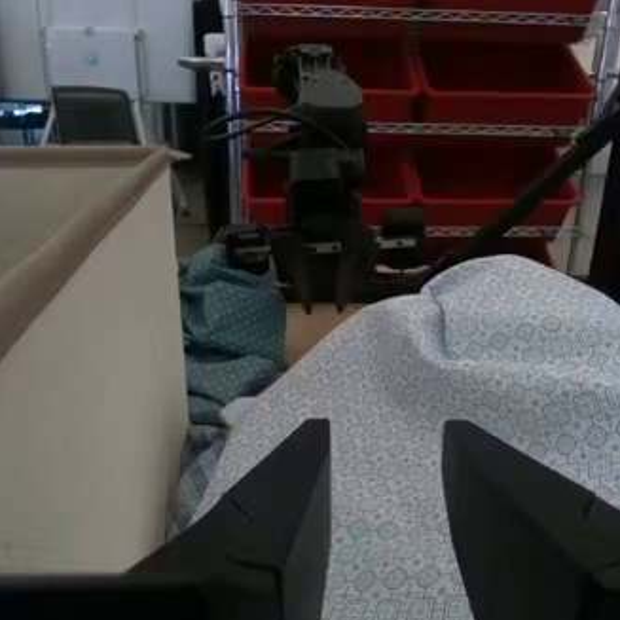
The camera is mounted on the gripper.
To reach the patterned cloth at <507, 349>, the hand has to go right.
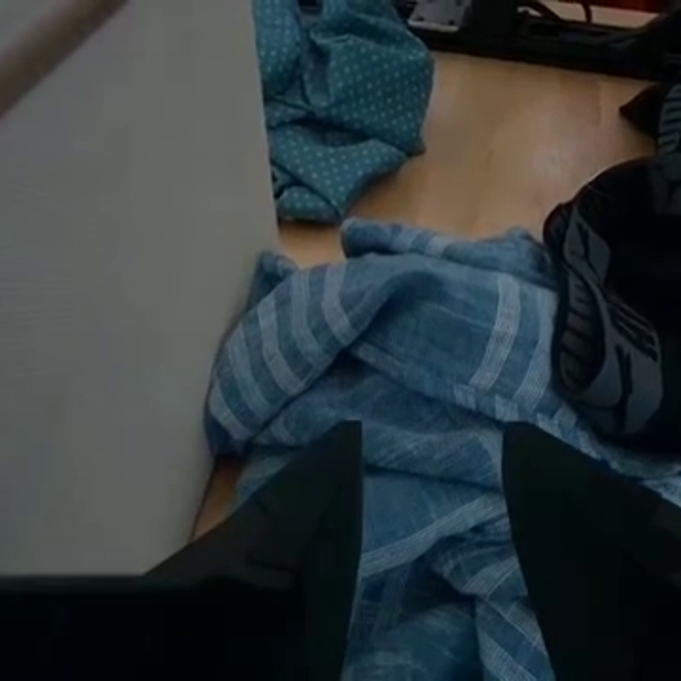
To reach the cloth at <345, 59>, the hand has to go left.
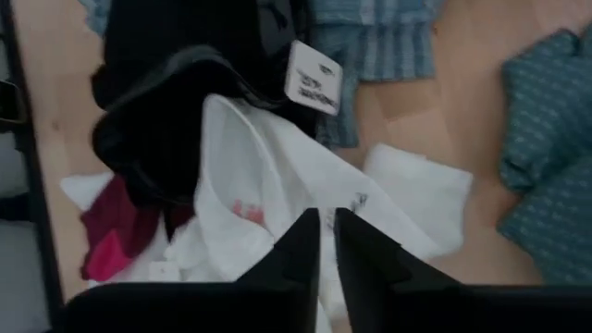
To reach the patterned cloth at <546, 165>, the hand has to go right.
